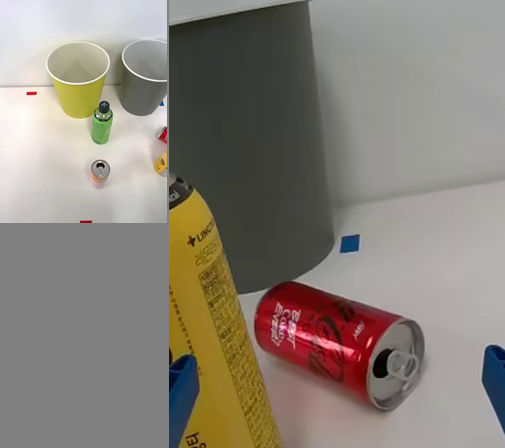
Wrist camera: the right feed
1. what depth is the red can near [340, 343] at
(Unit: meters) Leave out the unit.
0.284
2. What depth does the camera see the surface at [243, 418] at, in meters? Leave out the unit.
0.202
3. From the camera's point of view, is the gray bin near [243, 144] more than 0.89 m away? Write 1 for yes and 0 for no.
0
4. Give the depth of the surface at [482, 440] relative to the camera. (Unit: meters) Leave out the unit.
0.258
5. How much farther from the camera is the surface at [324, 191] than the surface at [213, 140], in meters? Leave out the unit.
0.090
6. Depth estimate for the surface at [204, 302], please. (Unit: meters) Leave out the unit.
0.179
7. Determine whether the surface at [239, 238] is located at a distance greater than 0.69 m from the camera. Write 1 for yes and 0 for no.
0
